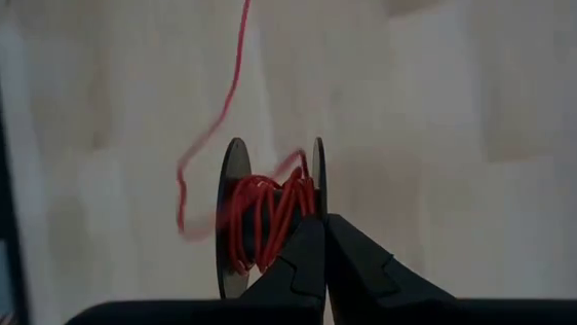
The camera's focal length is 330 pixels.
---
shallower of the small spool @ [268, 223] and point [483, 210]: small spool @ [268, 223]
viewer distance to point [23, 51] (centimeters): 29
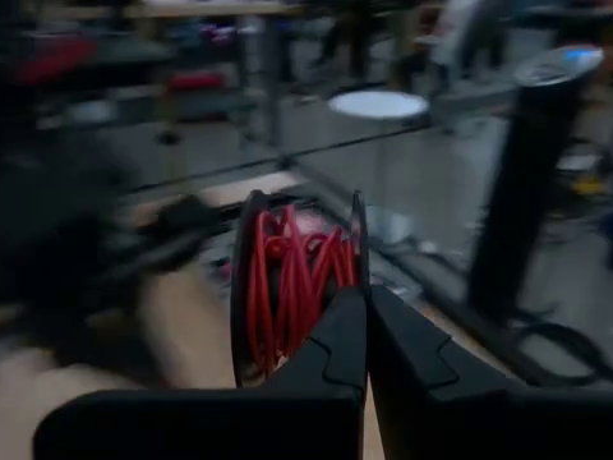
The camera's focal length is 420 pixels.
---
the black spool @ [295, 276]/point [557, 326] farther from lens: point [557, 326]
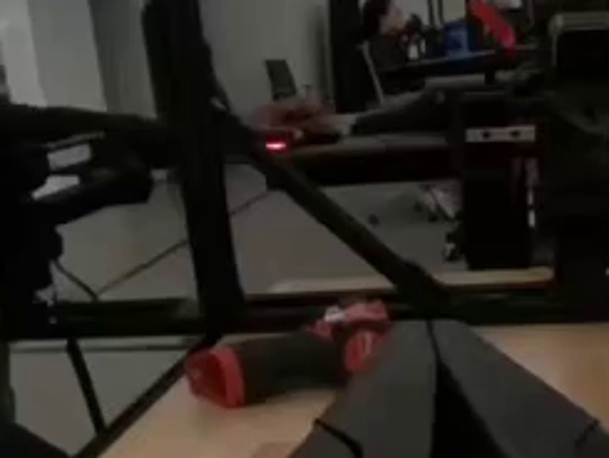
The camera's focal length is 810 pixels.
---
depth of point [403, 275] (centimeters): 77
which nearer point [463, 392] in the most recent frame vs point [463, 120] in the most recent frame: point [463, 392] in the most recent frame
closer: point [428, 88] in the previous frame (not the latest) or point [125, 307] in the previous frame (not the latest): point [125, 307] in the previous frame (not the latest)
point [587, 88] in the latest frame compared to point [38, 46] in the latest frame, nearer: point [587, 88] in the latest frame
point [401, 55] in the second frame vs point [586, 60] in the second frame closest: point [586, 60] in the second frame
